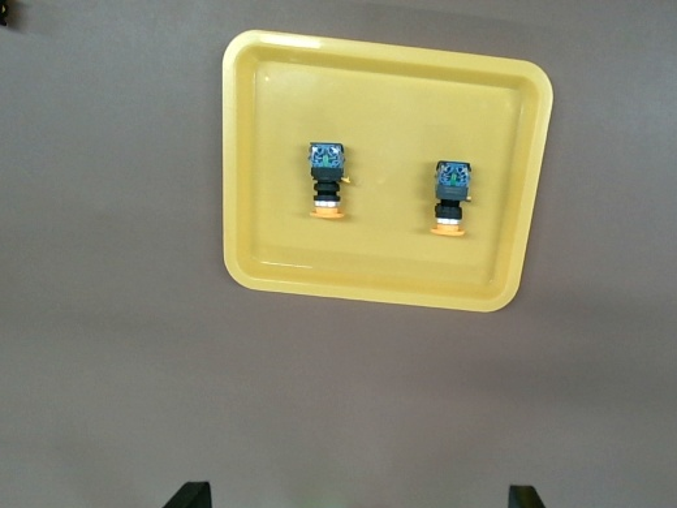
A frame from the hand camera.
object width the yellow tray	13.0 inches
